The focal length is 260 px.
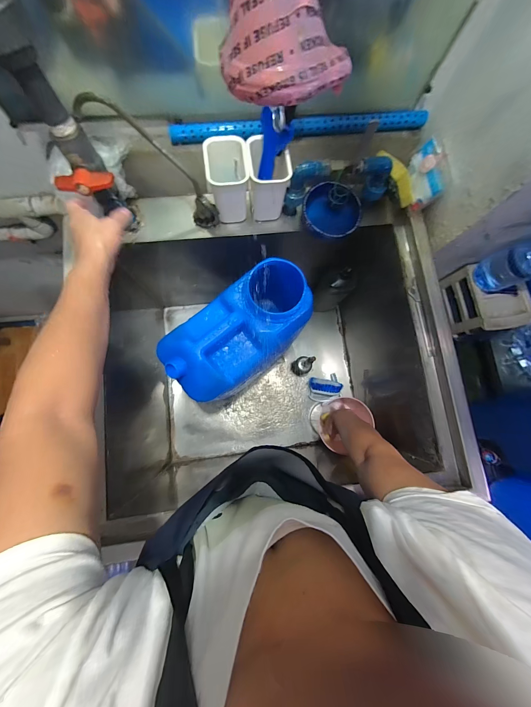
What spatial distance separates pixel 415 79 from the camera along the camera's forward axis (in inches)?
18.10

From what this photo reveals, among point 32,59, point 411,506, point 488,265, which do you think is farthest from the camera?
point 488,265

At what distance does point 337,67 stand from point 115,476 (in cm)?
59.2

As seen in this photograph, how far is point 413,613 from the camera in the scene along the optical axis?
0.177 metres

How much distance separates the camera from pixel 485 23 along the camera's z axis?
14.97 inches

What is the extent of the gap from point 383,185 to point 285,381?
1.918ft

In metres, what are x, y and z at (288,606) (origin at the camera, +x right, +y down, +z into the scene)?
(0.017, 0.186, 0.191)

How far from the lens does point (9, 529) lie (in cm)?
17.8

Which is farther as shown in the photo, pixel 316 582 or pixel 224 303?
pixel 224 303

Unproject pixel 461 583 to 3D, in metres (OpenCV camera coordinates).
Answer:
(0.142, 0.167, 0.189)

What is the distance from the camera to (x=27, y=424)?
0.803 ft

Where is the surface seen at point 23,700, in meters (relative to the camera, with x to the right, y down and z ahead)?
(-0.113, 0.162, 0.121)

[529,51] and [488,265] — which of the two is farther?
[488,265]

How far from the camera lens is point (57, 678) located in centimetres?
13.1

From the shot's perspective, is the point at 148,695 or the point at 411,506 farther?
the point at 411,506

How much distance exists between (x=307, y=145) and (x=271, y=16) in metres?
0.471

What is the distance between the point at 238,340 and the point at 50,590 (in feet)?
1.344

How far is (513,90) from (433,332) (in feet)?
1.178

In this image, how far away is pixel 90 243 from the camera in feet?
1.147

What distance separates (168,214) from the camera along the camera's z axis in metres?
0.538

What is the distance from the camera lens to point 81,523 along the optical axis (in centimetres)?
20.9

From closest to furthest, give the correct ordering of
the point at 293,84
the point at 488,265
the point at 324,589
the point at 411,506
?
the point at 293,84 < the point at 324,589 < the point at 411,506 < the point at 488,265

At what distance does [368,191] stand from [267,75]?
0.476 metres
